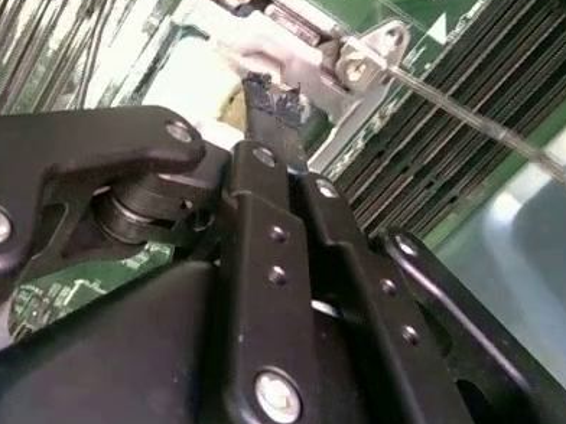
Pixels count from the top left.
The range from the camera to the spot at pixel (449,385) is 8 centimeters.
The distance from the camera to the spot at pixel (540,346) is 16 centimeters.
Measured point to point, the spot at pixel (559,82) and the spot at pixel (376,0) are 6 centimeters apart.
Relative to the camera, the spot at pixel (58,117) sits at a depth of 9 centimeters.
